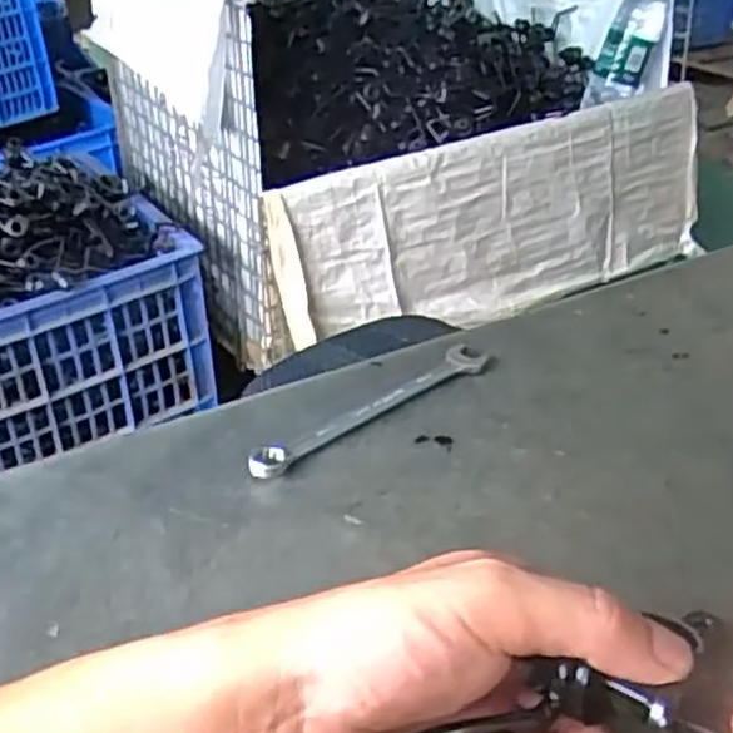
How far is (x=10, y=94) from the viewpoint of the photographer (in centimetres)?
199.4

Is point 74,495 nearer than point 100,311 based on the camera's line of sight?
Yes

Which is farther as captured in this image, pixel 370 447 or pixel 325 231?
pixel 325 231

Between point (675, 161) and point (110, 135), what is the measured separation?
120.9 centimetres

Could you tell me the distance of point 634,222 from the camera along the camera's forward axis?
1.792m

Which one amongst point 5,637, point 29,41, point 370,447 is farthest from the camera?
point 29,41

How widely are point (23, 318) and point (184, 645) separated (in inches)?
44.28

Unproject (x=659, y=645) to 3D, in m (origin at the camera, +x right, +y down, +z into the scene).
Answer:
(0.088, 0.083, 0.276)

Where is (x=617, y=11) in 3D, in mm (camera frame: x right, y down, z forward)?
(512, -724, 1803)

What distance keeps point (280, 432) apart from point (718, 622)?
9.27 inches

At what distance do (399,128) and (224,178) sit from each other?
0.317 metres

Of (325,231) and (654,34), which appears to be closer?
(325,231)

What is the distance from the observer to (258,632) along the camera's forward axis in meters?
0.284

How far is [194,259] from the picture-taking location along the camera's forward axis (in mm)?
1441

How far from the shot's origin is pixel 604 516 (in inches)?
17.45

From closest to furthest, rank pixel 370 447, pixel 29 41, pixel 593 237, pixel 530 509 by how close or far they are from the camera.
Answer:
pixel 530 509, pixel 370 447, pixel 593 237, pixel 29 41

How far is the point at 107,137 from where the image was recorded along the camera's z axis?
77.95 inches

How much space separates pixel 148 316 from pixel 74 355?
0.129 m

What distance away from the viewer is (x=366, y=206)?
4.816 ft

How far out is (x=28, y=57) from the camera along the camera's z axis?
6.550 feet

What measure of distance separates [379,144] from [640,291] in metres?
1.029

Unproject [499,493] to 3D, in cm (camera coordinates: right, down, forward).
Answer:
(6.7, 6.3, 45.9)

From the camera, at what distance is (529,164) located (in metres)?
1.611
